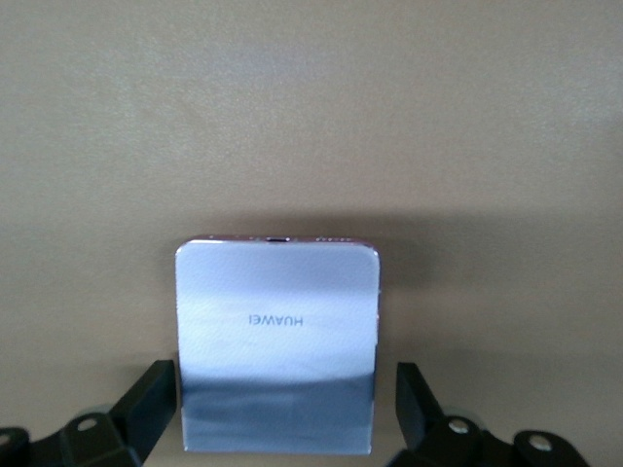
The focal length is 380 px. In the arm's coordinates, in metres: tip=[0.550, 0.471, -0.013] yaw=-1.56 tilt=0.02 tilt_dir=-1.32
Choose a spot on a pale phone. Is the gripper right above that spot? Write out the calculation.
Pale phone: pixel (278, 341)
Going straight down, the gripper lands at: (289, 372)
Offset right in the picture ≈ -0.002 m
Offset up in the picture ≈ 0.027 m
Picture right, in the arm's axes = (cos(yaw), sin(yaw)) = (cos(-1.56), sin(-1.56)) = (0.011, -1.000)
Picture up, in the arm's axes = (-sin(yaw), cos(yaw)) = (1.000, 0.011)
Move = offset right · picture right + offset up · picture up = -0.002 · (0.011, -1.000) + 0.027 · (1.000, 0.011) = (0.027, 0.002) m
Goal = tip + move = (0.550, 0.471) + (0.027, 0.002) = (0.577, 0.473) m
Length of the move = √(0.027² + 0.002²) = 0.027 m
Lined up (within 0.02 m)? 0.027 ≥ 0.02, so no
